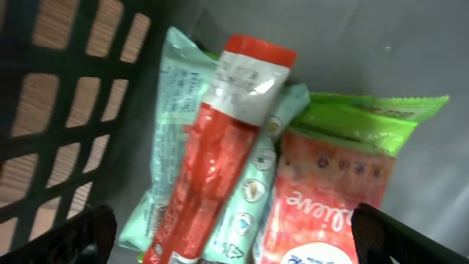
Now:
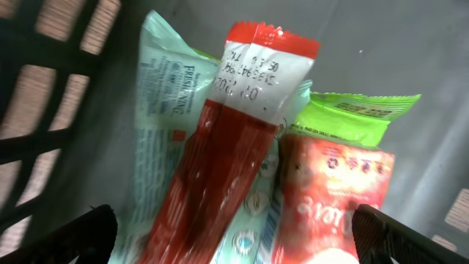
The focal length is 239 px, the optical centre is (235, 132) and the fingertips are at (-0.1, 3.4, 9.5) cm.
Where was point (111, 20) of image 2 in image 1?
[143, 35]
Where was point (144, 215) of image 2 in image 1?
[162, 190]
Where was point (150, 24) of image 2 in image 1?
[171, 37]
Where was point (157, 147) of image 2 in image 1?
[171, 138]
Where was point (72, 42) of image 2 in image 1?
[112, 57]
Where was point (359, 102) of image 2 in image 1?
[371, 103]
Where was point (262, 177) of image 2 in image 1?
[259, 169]
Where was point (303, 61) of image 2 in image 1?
[280, 69]
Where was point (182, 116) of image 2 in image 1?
[189, 114]
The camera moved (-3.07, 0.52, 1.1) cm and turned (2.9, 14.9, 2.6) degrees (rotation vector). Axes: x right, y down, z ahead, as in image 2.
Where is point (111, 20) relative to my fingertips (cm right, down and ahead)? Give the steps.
Match in image 1: (143, 35)
Lens distortion: small
Corrected for the turn = (143, 35) rotated by (-2.9, -14.9, -2.6) degrees = (60, 42)
Disparity in x = 60 - 111 = -51 px
Pixels from centre = 60 - 235 = -175 px
Depth = (focal length · move right - pixels from centre · move ahead) / disparity = (239 · (-3.07) - (-175) · 1.1) / (-51) = (-733.73 - (-192.5)) / (-51) = -541.23 / (-51) = 10.6 cm
Right of the camera = (x - centre x) · depth / focal length = (111 - 235) · 10.6 / 239 = -5.5 cm
Down from the camera = (y - centre y) · depth / focal length = (20 - 132) · 10.6 / 239 = -5.0 cm
Offset = (right, down, depth) - fingertips = (-5.5, -5.0, 10.6) - (-0.1, 3.4, 9.5) = (-5.4, -8.4, 1.1) cm
If I closed now, would that point be between the fingertips? no
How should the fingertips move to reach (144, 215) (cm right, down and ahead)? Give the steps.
Match in image 1: (162, 190)
Lens distortion: small
Corrected for the turn = (162, 190) rotated by (-2.9, -14.9, -2.6) degrees = (88, 217)
Disparity in x = 88 - 144 = -56 px
Pixels from centre = 88 - 235 = -147 px
Depth = (focal length · move right - pixels from centre · move ahead) / disparity = (239 · (-3.07) - (-147) · 1.1) / (-56) = (-733.73 - (-161.7)) / (-56) = -572.03 / (-56) = 10.2 cm
Right of the camera = (x - centre x) · depth / focal length = (144 - 235) · 10.2 / 239 = -3.9 cm
Down from the camera = (y - centre y) · depth / focal length = (215 - 132) · 10.2 / 239 = 3.5 cm
Offset = (right, down, depth) - fingertips = (-3.9, 3.5, 10.2) - (-0.1, 3.4, 9.5) = (-3.8, 0.1, 0.7) cm
If I closed now, would that point be between the fingertips? maybe
